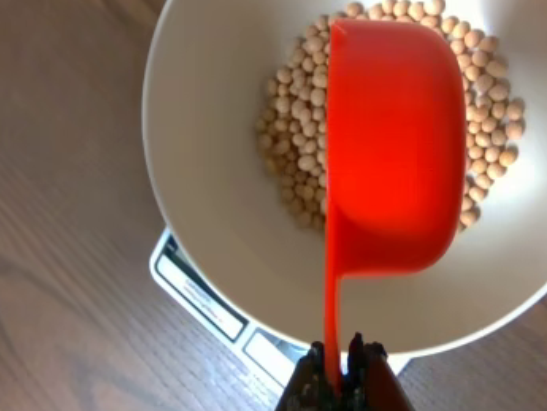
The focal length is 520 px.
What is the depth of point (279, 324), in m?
0.192
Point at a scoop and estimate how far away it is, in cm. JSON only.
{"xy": [397, 92], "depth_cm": 9.2}
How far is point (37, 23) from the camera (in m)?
0.333
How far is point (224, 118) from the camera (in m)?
0.224
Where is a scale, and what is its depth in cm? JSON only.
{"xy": [270, 354], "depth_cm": 28.8}
